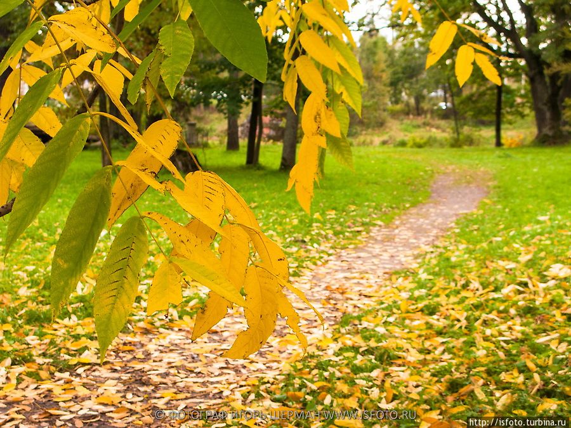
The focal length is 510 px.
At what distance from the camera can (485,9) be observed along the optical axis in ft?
59.1

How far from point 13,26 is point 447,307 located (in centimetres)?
965

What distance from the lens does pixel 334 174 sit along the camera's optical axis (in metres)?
14.2

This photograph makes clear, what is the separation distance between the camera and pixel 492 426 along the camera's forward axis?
2469mm

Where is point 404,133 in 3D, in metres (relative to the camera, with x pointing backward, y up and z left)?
(-32.84, 5.16, -7.61)

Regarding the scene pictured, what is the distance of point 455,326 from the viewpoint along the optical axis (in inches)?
157

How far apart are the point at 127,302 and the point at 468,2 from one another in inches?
650

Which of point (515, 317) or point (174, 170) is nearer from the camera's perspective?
point (174, 170)

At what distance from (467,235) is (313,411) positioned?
5212mm

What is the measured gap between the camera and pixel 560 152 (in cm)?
1858

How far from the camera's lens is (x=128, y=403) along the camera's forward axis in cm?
292

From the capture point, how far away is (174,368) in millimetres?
3459

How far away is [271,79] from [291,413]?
1270 cm

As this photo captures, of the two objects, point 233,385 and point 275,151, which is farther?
point 275,151

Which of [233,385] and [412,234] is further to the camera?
[412,234]

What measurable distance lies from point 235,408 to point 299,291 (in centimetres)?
250

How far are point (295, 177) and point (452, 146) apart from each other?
91.5 ft

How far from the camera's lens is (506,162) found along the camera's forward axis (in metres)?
17.3

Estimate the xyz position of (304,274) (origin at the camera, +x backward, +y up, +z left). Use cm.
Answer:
(-584, -69, -22)

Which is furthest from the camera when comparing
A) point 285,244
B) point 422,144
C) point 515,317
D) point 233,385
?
point 422,144

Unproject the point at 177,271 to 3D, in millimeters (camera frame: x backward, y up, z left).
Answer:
(-517, -58, 109)

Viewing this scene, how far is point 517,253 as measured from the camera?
567 centimetres

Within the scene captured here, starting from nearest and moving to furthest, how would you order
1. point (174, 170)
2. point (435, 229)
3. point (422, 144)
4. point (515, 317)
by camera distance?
point (174, 170) → point (515, 317) → point (435, 229) → point (422, 144)
